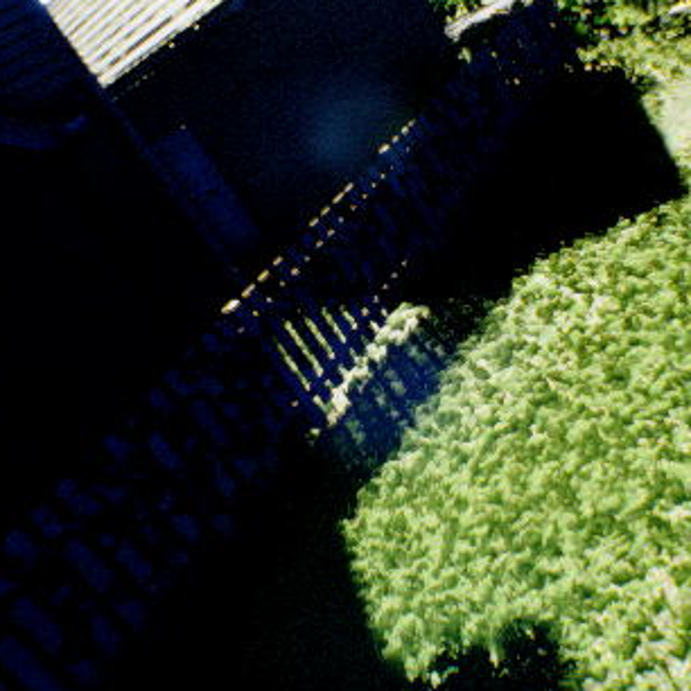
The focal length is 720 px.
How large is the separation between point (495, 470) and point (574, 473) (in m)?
0.54

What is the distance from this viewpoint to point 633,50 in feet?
36.9

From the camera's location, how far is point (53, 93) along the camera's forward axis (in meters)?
8.04

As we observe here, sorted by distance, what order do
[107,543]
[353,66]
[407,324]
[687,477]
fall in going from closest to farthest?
[687,477]
[107,543]
[407,324]
[353,66]

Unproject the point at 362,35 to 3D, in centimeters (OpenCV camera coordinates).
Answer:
(30, -541, 1190)

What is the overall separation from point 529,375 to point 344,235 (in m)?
2.38

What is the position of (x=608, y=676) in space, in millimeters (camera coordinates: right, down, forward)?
(1144, 1400, 3323)

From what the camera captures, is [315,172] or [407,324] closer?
[407,324]

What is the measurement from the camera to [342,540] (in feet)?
16.0

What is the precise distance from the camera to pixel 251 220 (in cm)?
1237

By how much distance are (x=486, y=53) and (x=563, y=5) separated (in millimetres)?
8616

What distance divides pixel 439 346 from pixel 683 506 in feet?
9.91

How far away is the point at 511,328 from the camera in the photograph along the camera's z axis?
6087 mm

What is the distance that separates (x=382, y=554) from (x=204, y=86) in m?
8.51

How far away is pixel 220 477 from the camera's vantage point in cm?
561

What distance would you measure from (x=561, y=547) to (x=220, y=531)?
263 cm

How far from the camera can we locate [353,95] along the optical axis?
1157 cm

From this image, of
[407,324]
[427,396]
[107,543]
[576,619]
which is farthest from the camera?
[407,324]

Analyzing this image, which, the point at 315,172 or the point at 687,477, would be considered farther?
the point at 315,172

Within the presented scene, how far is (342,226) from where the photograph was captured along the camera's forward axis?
679 cm

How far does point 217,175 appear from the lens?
12022 mm

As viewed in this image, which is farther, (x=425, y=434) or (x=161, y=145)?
(x=161, y=145)

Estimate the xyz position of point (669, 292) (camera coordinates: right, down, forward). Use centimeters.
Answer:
(238, -41, 522)
